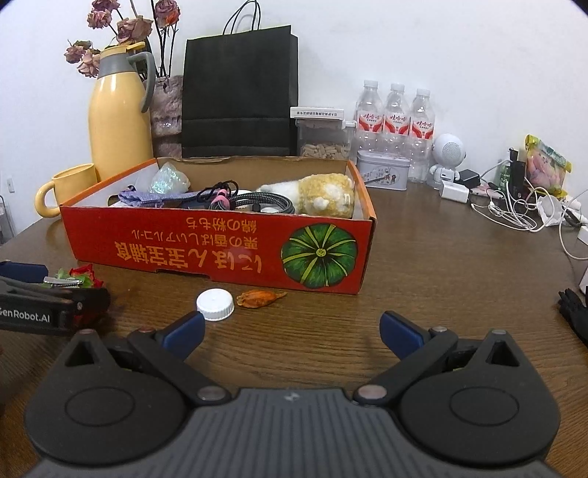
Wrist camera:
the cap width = 30 mm
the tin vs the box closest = the box
